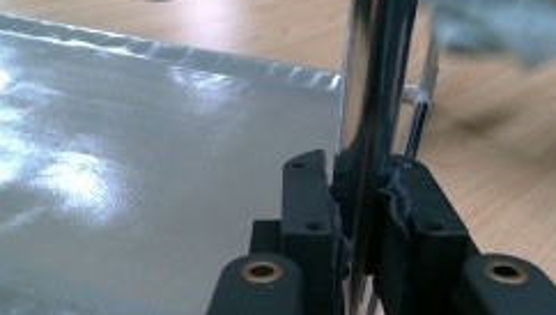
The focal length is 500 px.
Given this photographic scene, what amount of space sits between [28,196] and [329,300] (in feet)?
0.697

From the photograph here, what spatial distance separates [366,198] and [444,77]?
13.02 inches

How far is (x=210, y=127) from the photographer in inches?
12.17

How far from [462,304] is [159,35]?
41.4 centimetres

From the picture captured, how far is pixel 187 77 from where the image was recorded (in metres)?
0.371

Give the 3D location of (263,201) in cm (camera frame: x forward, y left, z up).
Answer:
(24.8, 0.7, -2.2)

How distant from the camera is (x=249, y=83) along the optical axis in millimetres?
365

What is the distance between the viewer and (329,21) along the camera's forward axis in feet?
1.630

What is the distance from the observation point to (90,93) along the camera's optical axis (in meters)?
0.344

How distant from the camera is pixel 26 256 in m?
0.212

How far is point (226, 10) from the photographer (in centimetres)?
51.6

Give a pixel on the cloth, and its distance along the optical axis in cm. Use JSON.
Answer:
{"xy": [506, 10], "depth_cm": 25.9}

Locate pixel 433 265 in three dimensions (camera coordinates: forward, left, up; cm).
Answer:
(7.6, -2.4, -1.7)

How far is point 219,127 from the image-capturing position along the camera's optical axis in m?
0.310

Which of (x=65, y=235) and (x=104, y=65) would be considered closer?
(x=65, y=235)

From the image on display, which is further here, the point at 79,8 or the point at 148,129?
the point at 79,8

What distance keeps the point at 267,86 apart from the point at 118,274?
0.647ft

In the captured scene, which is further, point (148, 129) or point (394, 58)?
point (148, 129)
